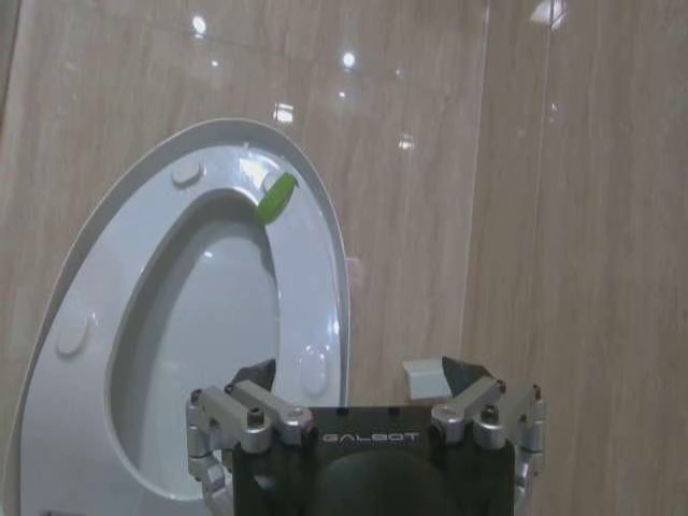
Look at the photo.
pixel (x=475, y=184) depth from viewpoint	32.4 in
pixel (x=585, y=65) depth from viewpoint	21.9 in
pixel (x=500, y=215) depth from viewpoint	29.6 in
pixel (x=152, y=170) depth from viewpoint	20.7 in
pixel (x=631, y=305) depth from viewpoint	16.3 in
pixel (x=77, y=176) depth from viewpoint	30.1 in
